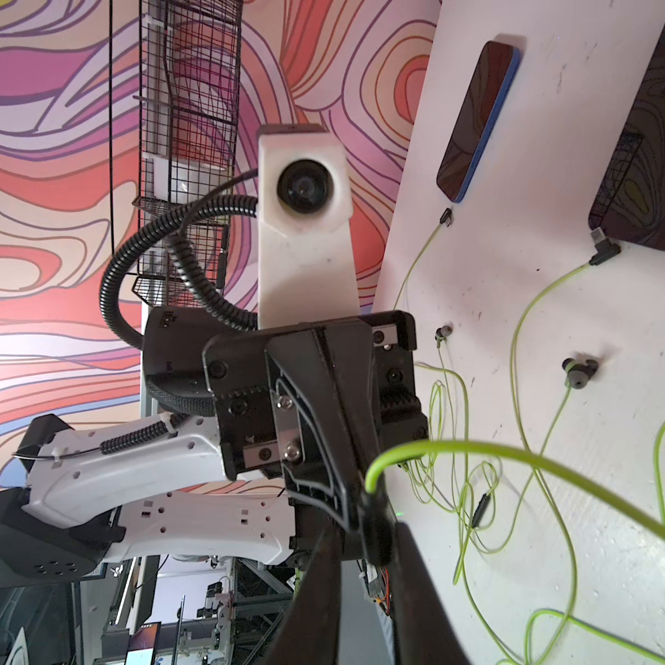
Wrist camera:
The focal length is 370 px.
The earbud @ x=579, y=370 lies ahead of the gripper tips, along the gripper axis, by 0.16 meters.
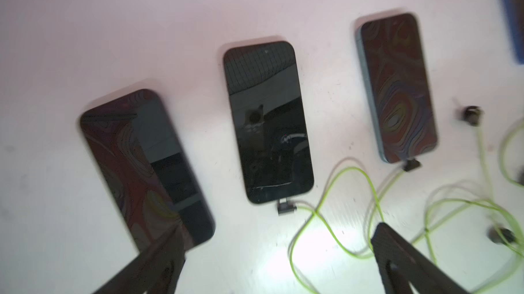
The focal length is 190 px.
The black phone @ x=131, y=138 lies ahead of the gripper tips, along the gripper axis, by 0.09 meters.
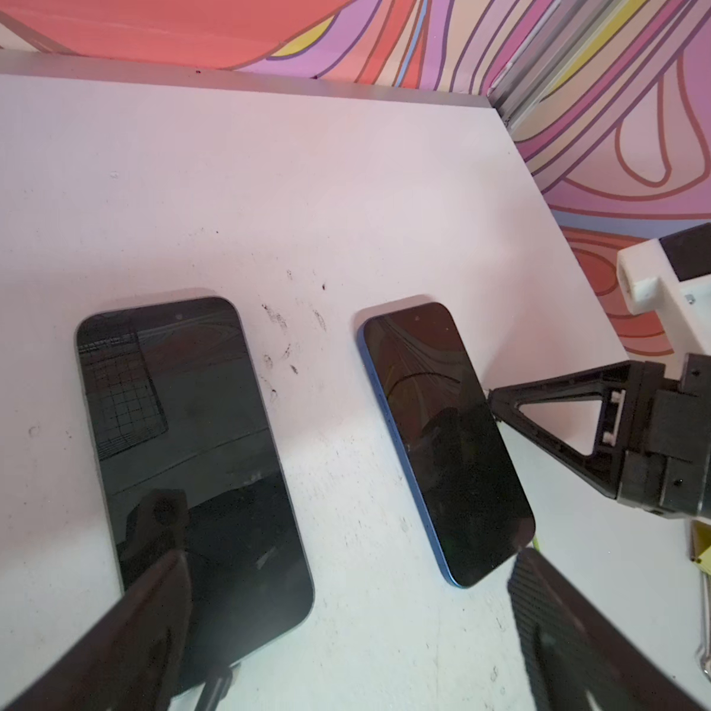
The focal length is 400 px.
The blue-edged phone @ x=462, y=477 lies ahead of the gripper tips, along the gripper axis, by 0.11 meters.
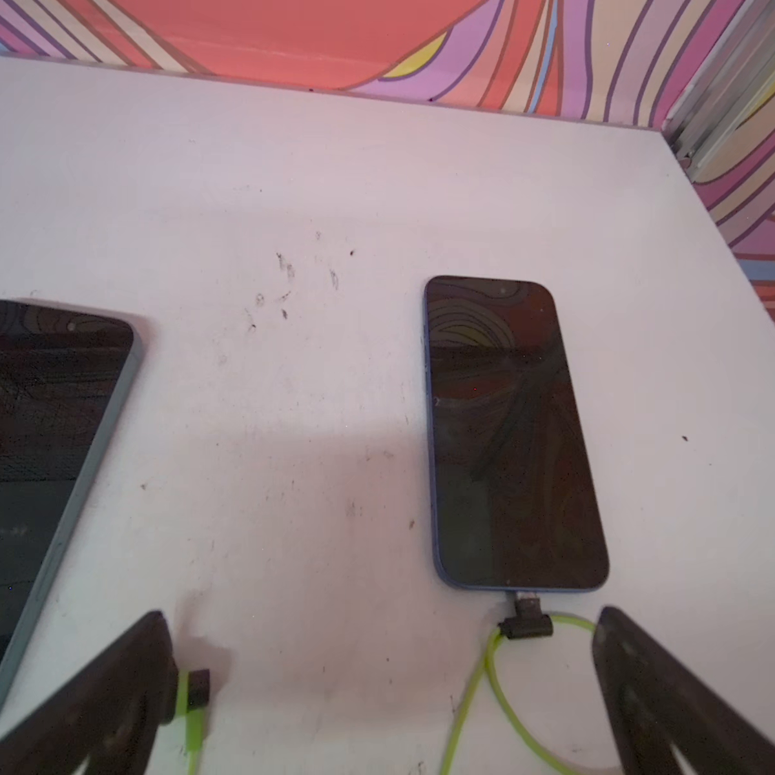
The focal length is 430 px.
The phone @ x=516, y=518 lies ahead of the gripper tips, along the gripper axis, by 0.08 meters.
